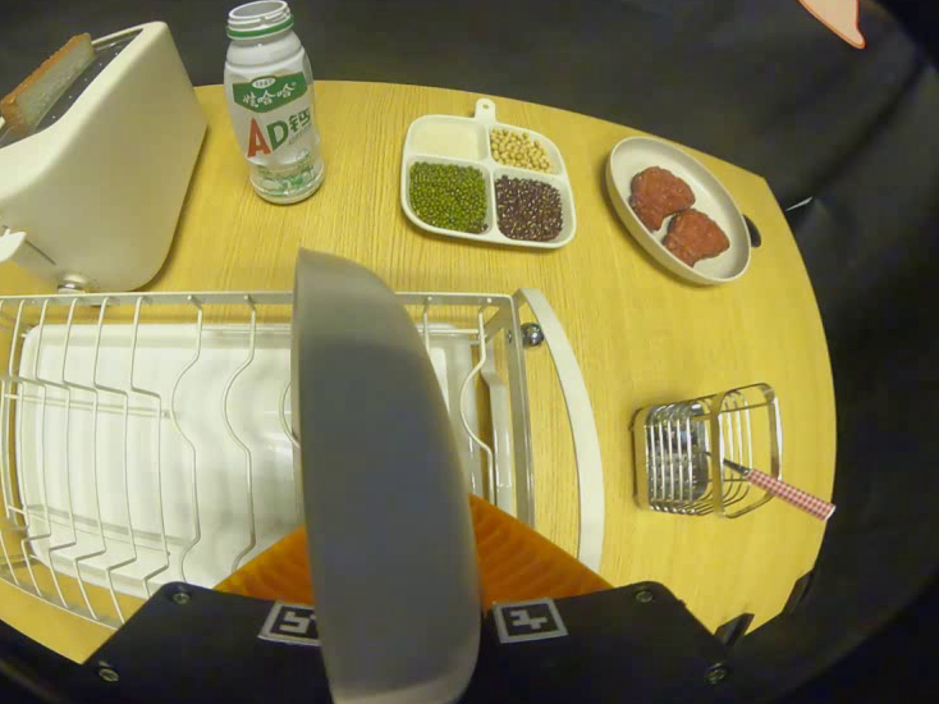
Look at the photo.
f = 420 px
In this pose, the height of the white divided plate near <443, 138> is one inch.
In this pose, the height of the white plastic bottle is seven inches.
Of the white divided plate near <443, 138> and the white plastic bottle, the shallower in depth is the white plastic bottle.
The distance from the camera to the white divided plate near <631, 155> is fifteen inches.
